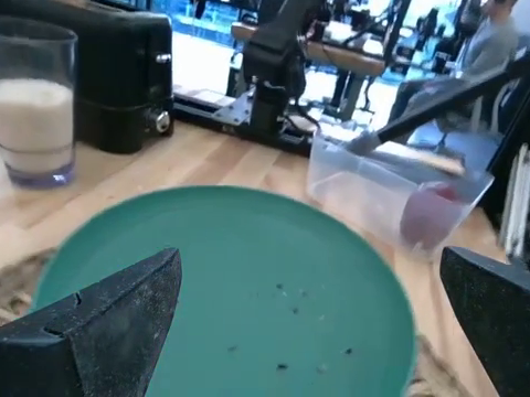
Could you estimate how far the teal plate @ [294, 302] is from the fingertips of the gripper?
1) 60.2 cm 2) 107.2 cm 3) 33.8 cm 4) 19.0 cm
4) 19.0 cm

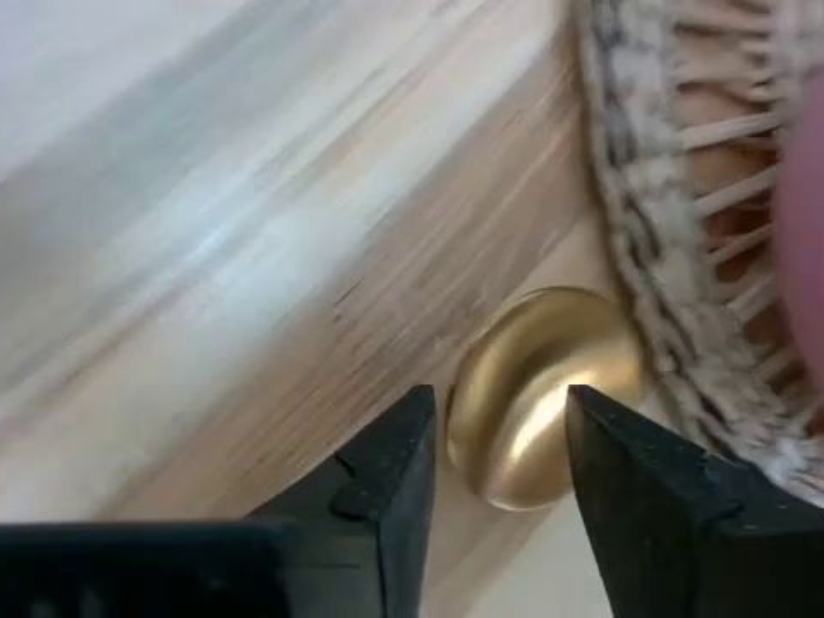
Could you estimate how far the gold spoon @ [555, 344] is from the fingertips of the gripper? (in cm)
2.8 cm

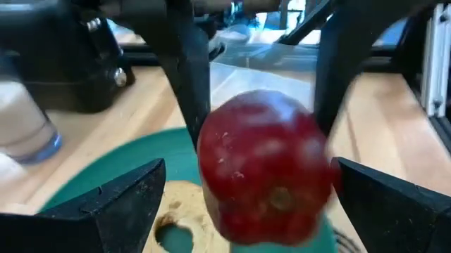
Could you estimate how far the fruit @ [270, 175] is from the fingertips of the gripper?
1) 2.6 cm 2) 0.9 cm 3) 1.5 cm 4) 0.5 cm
1) 2.6 cm

